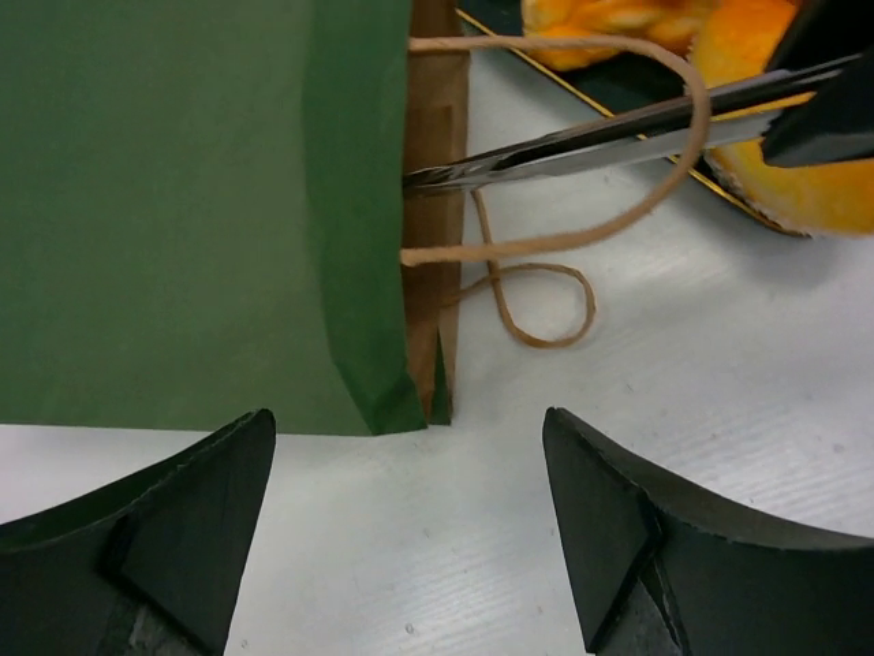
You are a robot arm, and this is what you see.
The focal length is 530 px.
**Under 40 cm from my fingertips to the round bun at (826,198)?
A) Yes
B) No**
A)

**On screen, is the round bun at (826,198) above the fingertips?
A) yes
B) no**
A)

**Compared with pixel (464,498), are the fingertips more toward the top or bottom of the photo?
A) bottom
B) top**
B)

